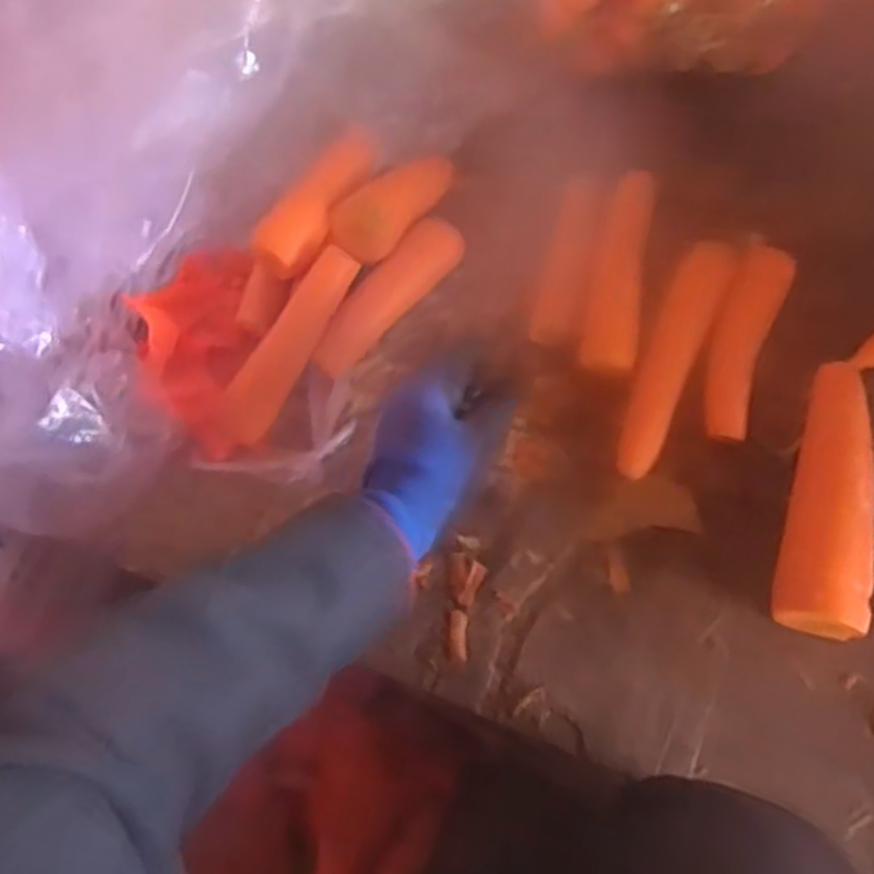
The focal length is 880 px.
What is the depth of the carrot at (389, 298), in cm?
67.8
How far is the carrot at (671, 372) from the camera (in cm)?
64.3
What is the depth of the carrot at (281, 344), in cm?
64.8
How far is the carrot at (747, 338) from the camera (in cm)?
64.4
